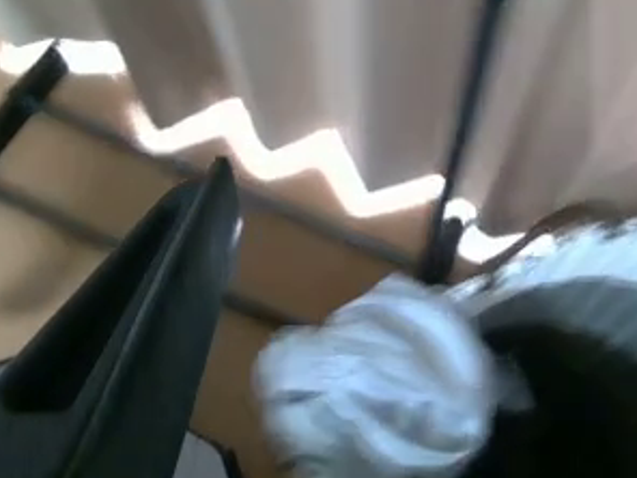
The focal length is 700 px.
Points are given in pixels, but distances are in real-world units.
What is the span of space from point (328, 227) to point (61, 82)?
1.657 feet

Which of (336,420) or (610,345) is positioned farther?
(610,345)

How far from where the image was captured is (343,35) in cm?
87.3

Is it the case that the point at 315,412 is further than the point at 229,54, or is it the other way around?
the point at 229,54

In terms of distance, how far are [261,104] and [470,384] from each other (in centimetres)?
65.4

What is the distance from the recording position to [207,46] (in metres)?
1.028

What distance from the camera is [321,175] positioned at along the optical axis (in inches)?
44.31

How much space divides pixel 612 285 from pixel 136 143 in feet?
2.516

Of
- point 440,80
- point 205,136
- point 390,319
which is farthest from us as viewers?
point 205,136

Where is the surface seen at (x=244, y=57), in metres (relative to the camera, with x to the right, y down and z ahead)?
(-0.101, -0.257, 1.016)

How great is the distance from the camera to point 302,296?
3.497 ft

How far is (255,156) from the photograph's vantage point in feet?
3.751

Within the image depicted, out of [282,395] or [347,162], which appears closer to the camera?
[282,395]

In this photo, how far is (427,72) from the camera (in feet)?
2.880

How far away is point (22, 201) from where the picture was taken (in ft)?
3.742

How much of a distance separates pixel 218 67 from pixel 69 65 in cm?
29.7

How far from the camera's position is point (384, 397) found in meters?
0.559

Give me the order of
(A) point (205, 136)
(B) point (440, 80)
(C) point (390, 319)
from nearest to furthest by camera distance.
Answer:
(C) point (390, 319), (B) point (440, 80), (A) point (205, 136)

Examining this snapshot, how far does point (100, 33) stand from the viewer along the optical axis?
3.537 feet

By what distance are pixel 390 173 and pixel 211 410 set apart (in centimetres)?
43.8

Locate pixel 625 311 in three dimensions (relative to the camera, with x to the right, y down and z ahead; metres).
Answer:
(0.378, 0.090, 0.818)

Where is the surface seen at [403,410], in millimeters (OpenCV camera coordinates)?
(70, 139, 570)

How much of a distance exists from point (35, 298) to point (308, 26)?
565mm
